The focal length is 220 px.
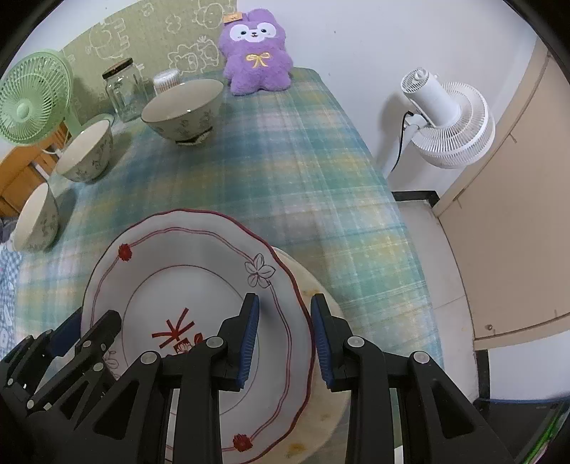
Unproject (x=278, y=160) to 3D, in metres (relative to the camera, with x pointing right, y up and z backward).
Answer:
(-0.007, 0.108, -0.270)

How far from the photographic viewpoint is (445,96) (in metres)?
0.326

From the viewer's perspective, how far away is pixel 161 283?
5.48 inches

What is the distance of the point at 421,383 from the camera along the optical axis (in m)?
0.051

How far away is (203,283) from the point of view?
139 mm

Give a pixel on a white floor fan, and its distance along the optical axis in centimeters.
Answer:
[449, 118], 36.5 centimeters

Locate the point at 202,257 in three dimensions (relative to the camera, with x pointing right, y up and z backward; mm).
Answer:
(-55, -9, -140)

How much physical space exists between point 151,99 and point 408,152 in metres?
0.949

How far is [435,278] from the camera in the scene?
3.091 feet

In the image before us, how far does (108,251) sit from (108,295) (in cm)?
3.4

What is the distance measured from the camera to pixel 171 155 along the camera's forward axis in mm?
278

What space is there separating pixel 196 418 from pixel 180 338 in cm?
10.2

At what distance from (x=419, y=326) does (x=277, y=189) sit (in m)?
0.218

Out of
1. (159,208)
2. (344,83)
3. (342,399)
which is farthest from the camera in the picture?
(344,83)

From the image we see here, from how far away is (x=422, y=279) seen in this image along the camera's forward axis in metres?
0.205

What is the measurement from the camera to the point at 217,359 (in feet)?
0.229

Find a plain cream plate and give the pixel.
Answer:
(321, 410)

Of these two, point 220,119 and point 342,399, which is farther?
point 220,119

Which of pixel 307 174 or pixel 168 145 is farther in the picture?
pixel 168 145
